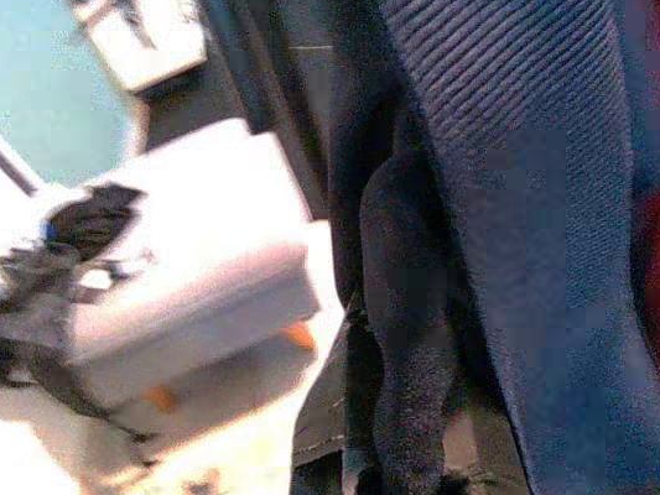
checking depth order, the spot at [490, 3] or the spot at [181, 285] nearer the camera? spot at [490, 3]
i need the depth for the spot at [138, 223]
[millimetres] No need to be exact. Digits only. 925
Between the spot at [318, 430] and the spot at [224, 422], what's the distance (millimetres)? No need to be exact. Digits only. 1033
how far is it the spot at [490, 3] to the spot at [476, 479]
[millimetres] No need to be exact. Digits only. 54
